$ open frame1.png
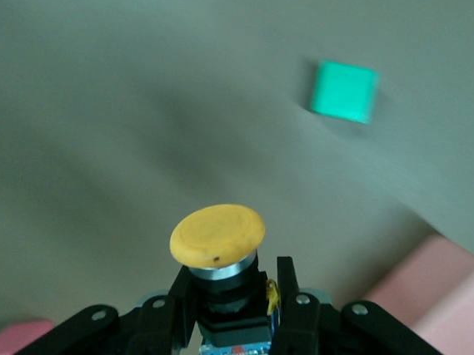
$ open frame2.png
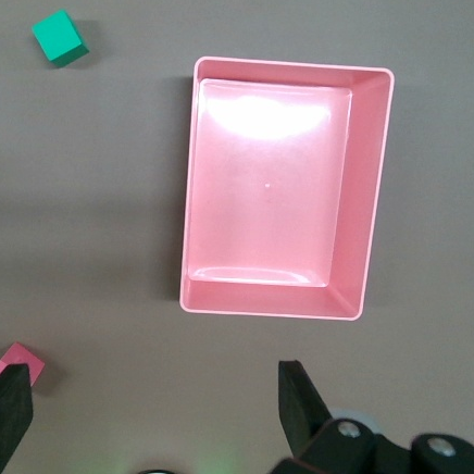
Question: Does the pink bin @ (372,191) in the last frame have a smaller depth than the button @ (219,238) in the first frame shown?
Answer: No.

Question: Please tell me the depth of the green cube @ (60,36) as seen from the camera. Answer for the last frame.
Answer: 541 mm.

